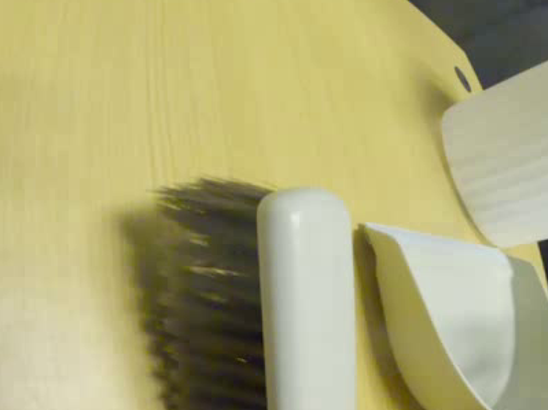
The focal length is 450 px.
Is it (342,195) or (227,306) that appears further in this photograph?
(342,195)

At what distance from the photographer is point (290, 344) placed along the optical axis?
111mm

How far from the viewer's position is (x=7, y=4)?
15.4cm

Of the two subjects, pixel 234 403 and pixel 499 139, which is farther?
pixel 499 139

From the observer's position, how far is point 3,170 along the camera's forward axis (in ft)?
0.44

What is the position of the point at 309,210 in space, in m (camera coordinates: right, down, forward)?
(0.010, 0.002, 0.117)

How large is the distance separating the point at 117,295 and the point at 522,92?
0.47m

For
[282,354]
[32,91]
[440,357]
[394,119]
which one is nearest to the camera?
[282,354]

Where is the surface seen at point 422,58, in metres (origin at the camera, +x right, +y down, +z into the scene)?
(0.224, -0.258, 0.611)

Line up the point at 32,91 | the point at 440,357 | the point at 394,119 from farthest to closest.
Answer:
1. the point at 394,119
2. the point at 440,357
3. the point at 32,91

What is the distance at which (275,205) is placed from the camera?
0.12 meters

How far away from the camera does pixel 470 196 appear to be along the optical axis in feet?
1.48

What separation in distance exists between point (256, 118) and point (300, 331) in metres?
0.17

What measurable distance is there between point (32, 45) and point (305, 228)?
0.15 m

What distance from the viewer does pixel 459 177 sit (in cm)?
45.8

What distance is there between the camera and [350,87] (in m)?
0.36

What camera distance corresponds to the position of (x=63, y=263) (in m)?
0.14

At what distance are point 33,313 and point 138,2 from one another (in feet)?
0.63

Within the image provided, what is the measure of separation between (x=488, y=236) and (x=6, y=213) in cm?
48.3

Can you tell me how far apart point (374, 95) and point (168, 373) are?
34.1cm

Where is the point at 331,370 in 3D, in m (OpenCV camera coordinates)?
(0.016, 0.052, 0.114)

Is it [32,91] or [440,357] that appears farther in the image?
[440,357]

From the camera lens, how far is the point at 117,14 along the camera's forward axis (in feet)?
0.66
